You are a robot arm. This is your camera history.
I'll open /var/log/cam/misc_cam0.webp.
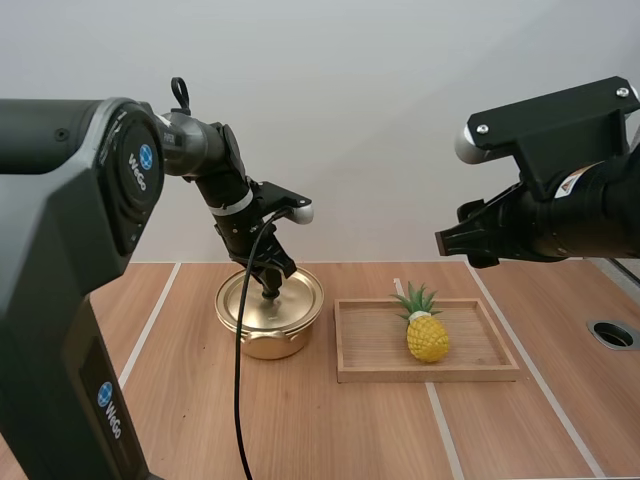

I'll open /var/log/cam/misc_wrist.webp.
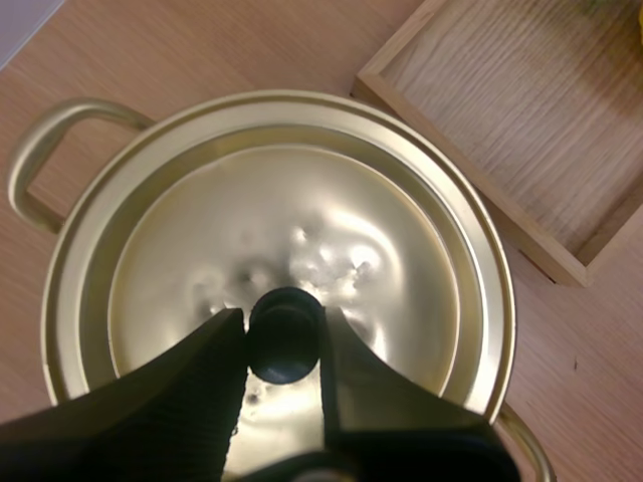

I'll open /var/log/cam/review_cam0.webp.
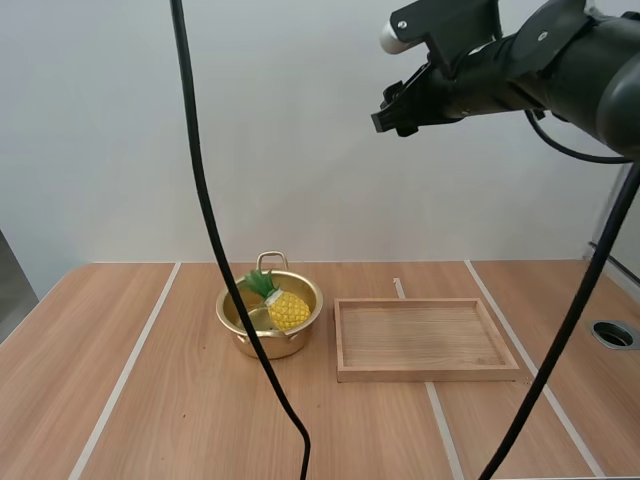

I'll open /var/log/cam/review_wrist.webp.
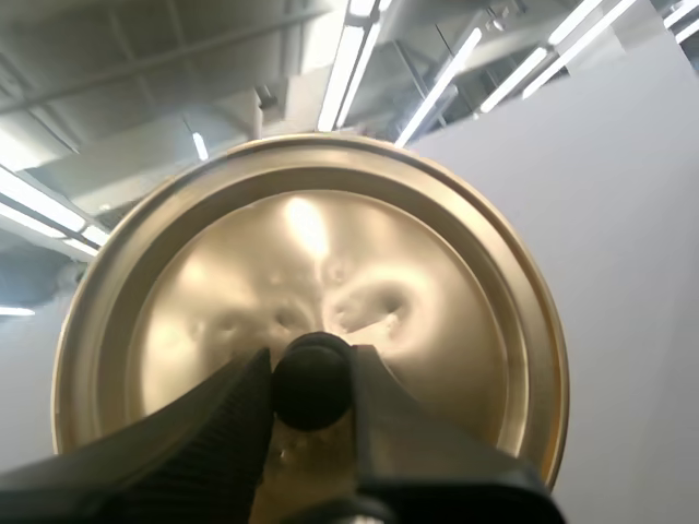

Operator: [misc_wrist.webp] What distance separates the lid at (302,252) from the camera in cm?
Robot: 14.8 centimetres.
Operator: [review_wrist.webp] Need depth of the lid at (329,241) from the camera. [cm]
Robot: 14.9 centimetres.
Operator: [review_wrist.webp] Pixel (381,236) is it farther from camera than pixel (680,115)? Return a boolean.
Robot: False
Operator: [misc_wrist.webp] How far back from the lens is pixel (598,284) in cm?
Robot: 22.4 centimetres.
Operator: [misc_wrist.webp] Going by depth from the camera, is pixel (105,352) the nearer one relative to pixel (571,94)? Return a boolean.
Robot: True
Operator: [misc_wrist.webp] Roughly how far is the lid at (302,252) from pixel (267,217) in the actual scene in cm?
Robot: 1.9 centimetres.
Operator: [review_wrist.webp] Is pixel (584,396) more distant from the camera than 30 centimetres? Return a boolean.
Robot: True
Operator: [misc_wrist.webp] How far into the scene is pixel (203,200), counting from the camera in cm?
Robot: 14.4 centimetres.
